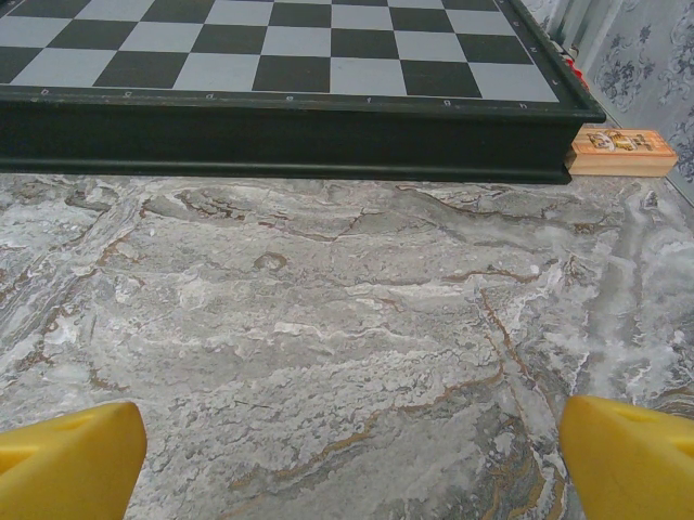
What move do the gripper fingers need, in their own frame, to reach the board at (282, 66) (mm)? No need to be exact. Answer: 37 to the left, then 70 up, then 187 forward
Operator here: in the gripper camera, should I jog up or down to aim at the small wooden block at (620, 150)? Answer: up
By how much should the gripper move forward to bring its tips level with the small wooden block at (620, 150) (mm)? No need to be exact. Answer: 174
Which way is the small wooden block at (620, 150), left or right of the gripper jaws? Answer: right
